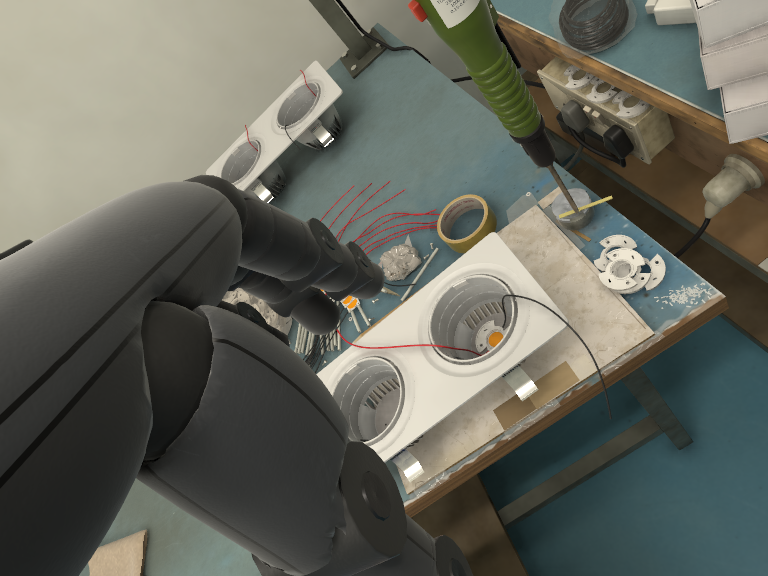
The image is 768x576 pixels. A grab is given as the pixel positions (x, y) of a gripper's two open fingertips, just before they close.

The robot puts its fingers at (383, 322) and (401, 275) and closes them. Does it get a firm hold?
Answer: No

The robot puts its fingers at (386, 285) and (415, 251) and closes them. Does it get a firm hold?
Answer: Yes

